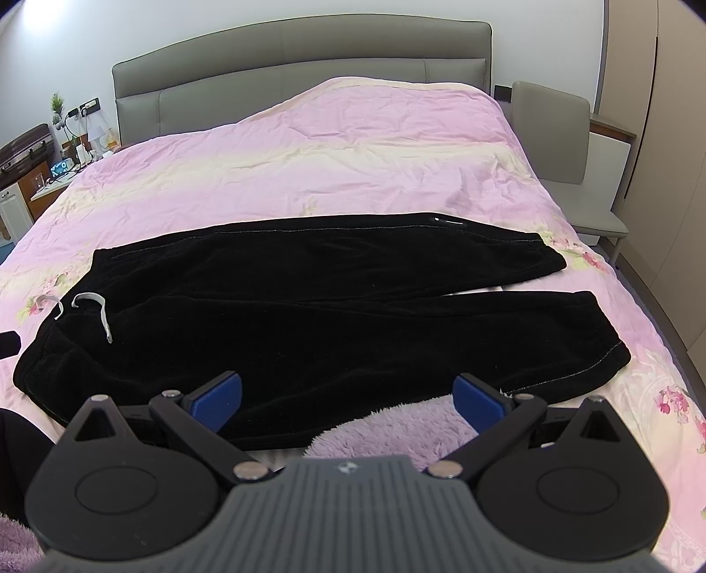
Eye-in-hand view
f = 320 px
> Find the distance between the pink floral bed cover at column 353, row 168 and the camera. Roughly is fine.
about 820 mm
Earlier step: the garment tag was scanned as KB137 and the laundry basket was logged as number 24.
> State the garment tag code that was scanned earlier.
The garment tag code was KB137.
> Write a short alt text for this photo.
Black trousers with a pale drawstring lie spread on a pink floral bed cover in front of a robot gripper.
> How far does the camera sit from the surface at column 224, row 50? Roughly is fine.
about 1159 mm
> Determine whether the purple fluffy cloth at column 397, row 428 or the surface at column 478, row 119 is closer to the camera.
the purple fluffy cloth at column 397, row 428
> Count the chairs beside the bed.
One chair
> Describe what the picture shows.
A gripper with blue-padded fingers faces a bed with a grey headboard, where a pair of black trousers is laid out on a pink and cream floral cover.
